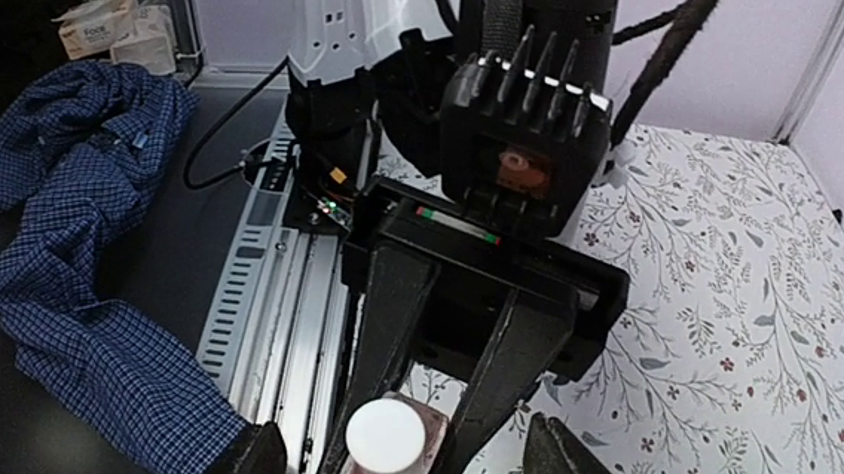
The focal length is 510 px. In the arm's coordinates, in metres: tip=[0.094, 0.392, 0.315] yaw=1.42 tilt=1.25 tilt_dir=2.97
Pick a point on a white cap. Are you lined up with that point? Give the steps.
White cap: at (384, 431)
Spot straight below the gripper: (401, 446)
Offset right in the image ≈ -0.004 m
Offset up in the image ≈ 0.001 m
Image right, in the arm's axes = (cos(yaw), sin(yaw)) = (cos(1.42), sin(1.42)) = (0.150, 0.989)
Image up, in the arm's axes = (-sin(yaw), cos(yaw)) = (-0.989, 0.150)
Move = offset right · image right + offset up · image up = -0.004 · (0.150, 0.989) + 0.001 · (-0.989, 0.150) = (-0.002, -0.004) m
New position = tip + move = (0.094, 0.392) + (-0.002, -0.004) = (0.092, 0.388) m
Distance to move = √((-0.002)² + (-0.004)²) = 0.004 m
Lined up (within 0.02 m)? 0.004 < 0.02, so yes
